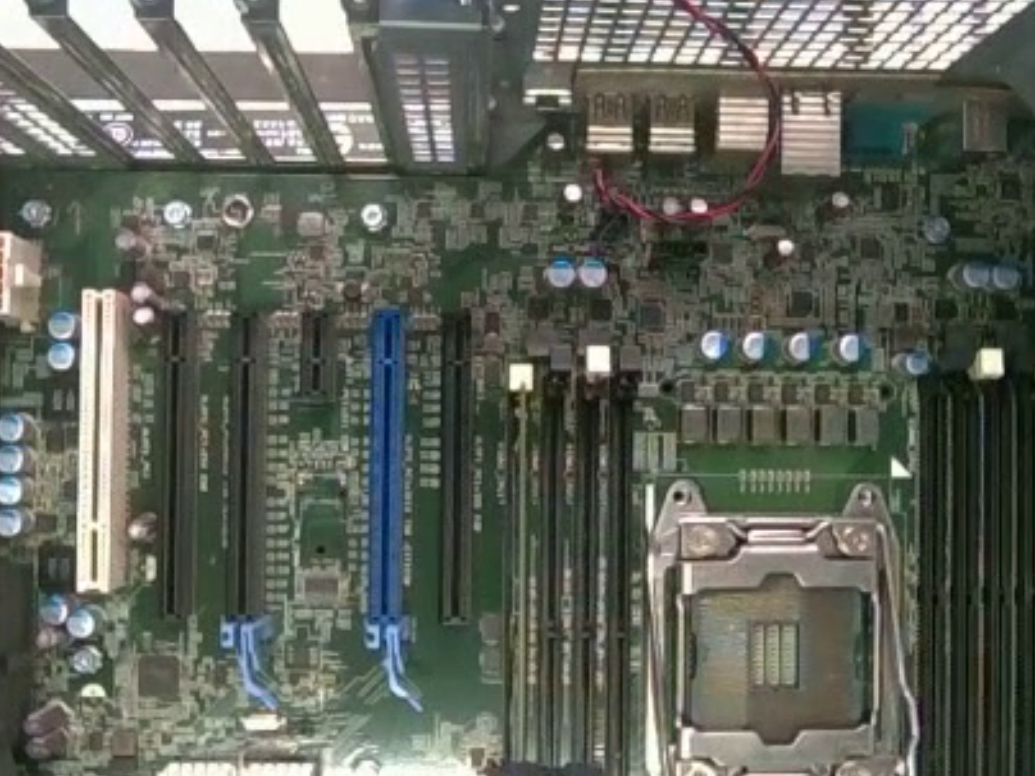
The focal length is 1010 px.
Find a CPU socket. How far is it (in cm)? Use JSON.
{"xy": [777, 697], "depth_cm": 29.9}
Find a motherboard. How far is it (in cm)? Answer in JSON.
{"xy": [426, 485], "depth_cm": 30.1}
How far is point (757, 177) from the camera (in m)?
0.30
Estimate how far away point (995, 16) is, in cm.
23.5
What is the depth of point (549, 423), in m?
0.30
